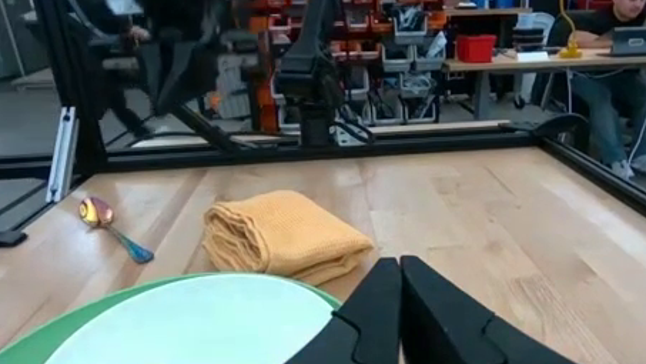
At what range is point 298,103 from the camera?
73.5 cm

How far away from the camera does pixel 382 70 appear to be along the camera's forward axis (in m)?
2.29

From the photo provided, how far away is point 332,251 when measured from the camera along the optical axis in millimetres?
401

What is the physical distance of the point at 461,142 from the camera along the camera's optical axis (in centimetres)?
74.5

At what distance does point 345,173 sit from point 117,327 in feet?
1.48

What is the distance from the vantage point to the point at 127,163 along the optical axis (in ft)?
2.47

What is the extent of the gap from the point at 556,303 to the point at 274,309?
22.9 centimetres

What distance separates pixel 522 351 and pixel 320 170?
644mm

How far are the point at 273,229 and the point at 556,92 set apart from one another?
131.55 inches

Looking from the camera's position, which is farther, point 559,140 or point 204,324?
point 559,140

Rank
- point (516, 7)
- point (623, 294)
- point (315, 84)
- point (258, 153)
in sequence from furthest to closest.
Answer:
point (516, 7) > point (258, 153) > point (315, 84) > point (623, 294)

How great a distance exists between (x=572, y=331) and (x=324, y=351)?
331 mm

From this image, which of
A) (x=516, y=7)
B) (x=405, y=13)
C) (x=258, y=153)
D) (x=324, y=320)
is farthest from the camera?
(x=516, y=7)

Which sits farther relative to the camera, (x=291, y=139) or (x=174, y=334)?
(x=291, y=139)

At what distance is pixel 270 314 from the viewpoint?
0.971ft

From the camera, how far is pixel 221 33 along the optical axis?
503 millimetres

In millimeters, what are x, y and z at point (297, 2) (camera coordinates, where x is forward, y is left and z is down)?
(2226, 119, -859)

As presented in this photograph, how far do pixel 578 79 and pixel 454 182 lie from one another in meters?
2.66

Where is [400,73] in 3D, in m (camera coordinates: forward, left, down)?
(2.250, -0.381, -0.532)

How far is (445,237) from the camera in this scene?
47.3cm

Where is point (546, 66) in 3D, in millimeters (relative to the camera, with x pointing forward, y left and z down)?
(2287, -1148, -593)

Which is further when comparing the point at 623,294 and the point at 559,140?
the point at 559,140

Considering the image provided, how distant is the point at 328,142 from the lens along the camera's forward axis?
2.509 feet
